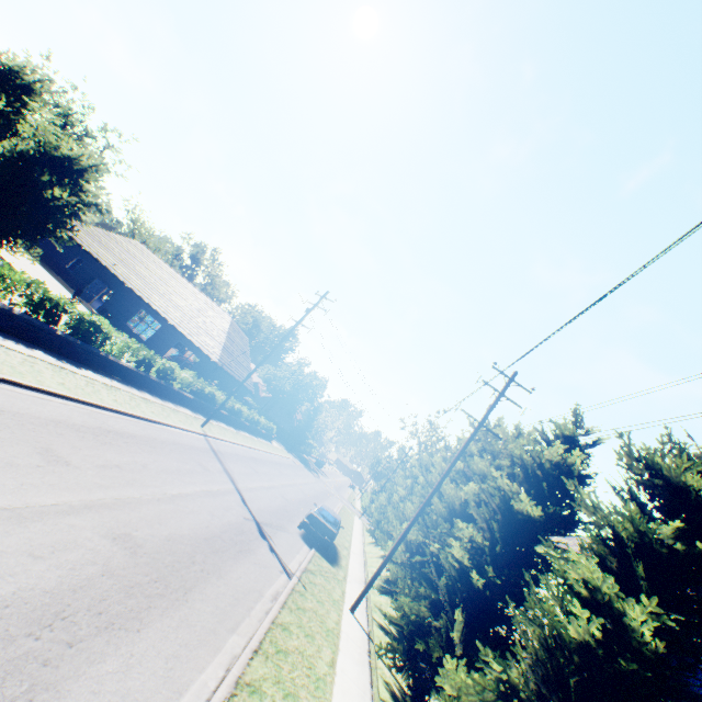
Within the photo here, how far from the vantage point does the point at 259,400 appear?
75125 mm

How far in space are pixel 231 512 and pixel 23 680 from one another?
31.3ft

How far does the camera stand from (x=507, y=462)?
54.9 ft

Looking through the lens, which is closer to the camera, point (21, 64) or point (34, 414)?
point (34, 414)

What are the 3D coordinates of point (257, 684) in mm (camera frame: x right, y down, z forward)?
(-1672, 5955, 6258)

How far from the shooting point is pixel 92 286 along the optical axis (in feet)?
103

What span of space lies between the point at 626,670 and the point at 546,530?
7.45 meters

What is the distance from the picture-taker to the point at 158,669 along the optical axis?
5211 millimetres

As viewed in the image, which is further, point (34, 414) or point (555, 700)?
point (34, 414)

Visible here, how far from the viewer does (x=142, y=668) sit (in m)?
5.03

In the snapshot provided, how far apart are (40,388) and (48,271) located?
28.2 m

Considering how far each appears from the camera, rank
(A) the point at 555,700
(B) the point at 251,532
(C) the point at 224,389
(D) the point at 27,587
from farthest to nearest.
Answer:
(C) the point at 224,389 → (B) the point at 251,532 → (A) the point at 555,700 → (D) the point at 27,587

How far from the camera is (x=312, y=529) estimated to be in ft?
57.6

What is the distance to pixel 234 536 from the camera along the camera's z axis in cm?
1134

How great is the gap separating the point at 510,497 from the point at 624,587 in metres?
4.93

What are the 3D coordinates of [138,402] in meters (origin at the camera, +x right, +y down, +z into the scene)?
(-9.73, 2.34, 16.09)

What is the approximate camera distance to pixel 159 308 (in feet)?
103

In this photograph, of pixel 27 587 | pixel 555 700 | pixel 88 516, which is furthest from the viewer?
pixel 88 516

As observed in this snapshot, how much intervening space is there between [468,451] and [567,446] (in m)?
10.4

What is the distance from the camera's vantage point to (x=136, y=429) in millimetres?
13203

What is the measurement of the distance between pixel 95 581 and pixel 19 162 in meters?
12.6

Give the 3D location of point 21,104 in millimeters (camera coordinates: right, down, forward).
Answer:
(-13213, -9871, 14070)

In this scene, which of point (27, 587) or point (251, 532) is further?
point (251, 532)
